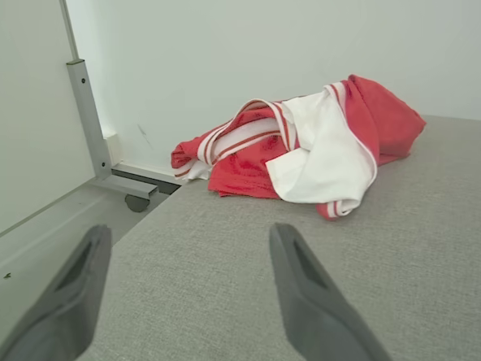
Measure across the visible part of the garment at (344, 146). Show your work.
Physical size ≈ 21.4 cm
Opposite edges: (209, 180), (422, 127)
Apparent size = √((422 − 209)² + (180 − 127)²) = 219 px
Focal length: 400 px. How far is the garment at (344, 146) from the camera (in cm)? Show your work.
Distance from the camera = focal length × physical size / apparent size = 400 × 21.4 / 219 = 39.1 cm
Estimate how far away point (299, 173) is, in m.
0.347
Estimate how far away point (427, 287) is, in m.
0.263
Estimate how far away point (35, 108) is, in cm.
88.3
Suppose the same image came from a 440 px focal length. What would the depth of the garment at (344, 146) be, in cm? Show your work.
Distance from the camera = focal length × physical size / apparent size = 440 × 21.4 / 219 = 43.0 cm
